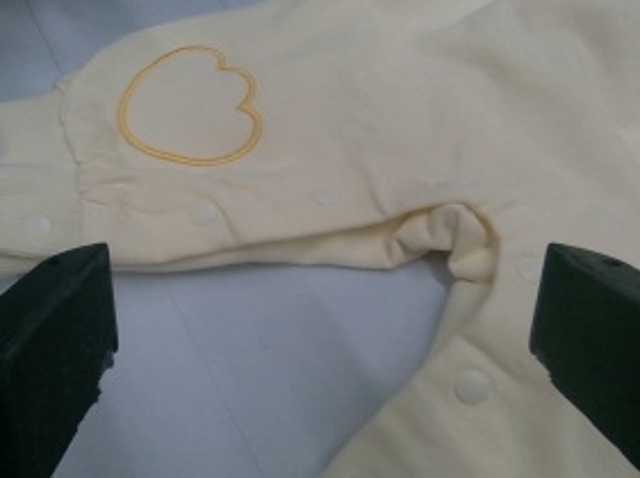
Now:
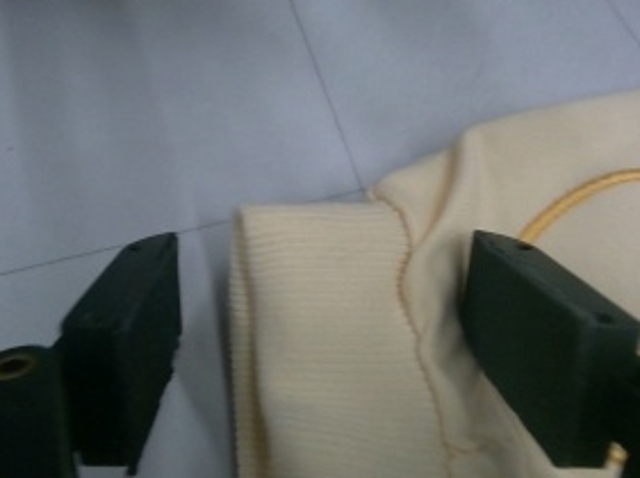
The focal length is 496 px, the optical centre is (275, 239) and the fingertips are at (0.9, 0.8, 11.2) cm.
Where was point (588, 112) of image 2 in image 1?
[163, 29]
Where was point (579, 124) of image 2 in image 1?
[156, 35]
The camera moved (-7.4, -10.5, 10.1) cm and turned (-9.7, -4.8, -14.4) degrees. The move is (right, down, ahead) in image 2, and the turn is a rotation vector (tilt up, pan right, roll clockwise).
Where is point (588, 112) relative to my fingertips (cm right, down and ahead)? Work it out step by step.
Same point in image 1: (163, 29)
Lens distortion: small
With the camera's turn undone = (163, 29) rotated by (9.7, 4.8, 14.4) degrees = (268, -94)
Parallax in x = 268 − 588 = -320 px
Pixels from centre = 268 − 275 = -7 px
Depth = (focal length × move right − pixels from centre × move ahead) / parallax = (496 × (-7.4) − (-7) × 10.1) / (-320) = (-3670.4 − (-70.7)) / (-320) = -3599.7 / (-320) = 11.2 cm
Right of the camera = (x − centre x) × depth / focal length = (588 − 275) × 11.2 / 496 = 7.1 cm
Down from the camera = (y − centre y) × depth / focal length = (112 − 239) × 11.2 / 496 = -2.9 cm
From the fingertips = (right, down, depth) − fingertips = (7.1, -2.9, 11.2) − (0.9, 0.8, 11.2) = (6.2, -3.7, 0.0) cm
Is that point where the fingertips would close? no
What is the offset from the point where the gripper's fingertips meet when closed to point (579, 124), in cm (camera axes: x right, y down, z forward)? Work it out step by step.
Same point in image 1: (156, 35)
Lens distortion: small
With the camera's turn undone = (156, 35) rotated by (9.7, 4.8, 14.4) degrees = (259, -88)
Parallax in x = 259 − 579 = -320 px
Pixels from centre = 259 − 275 = -16 px
Depth = (focal length × move right − pixels from centre × move ahead) / parallax = (496 × (-7.4) − (-16) × 10.1) / (-320) = (-3670.4 − (-161.6)) / (-320) = -3508.8 / (-320) = 11.0 cm
Right of the camera = (x − centre x) × depth / focal length = (579 − 275) × 11.0 / 496 = 6.7 cm
Down from the camera = (y − centre y) × depth / focal length = (124 − 239) × 11.0 / 496 = -2.6 cm
From the fingertips = (right, down, depth) − fingertips = (6.7, -2.6, 11.0) − (0.9, 0.8, 11.2) = (5.8, -3.4, -0.2) cm
Is that point where the fingertips would close? no
